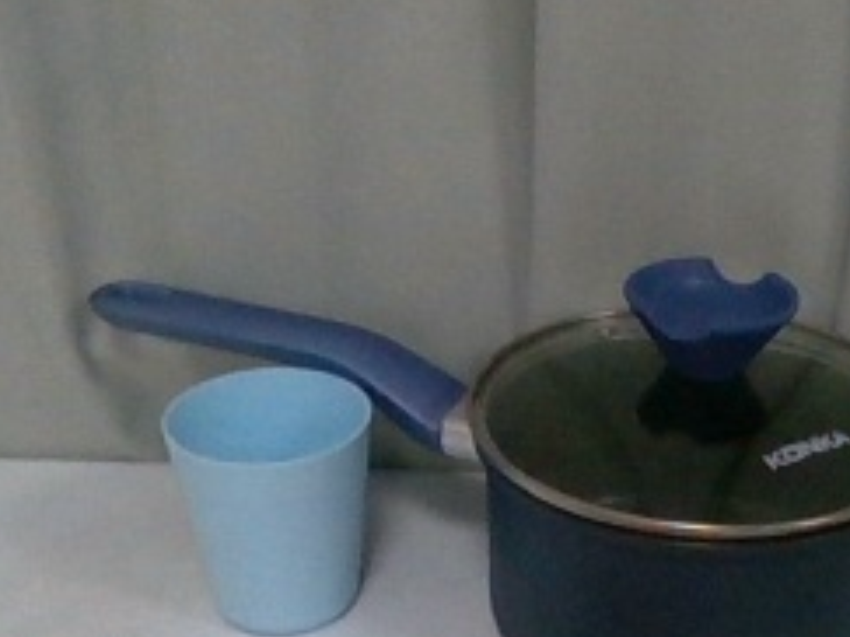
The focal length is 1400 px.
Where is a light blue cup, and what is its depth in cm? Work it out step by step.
Pixel: (295, 509)
Edge pixels: (265, 369), (265, 631)
Apparent size = 631 − 369 = 262 px
Physical size ≈ 10.3 cm
Depth = focal length × physical size ÷ apparent size = 1400 × 10.3 ÷ 262 = 55.0 cm
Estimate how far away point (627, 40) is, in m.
0.52
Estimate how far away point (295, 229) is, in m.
0.57
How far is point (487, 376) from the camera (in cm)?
54.2
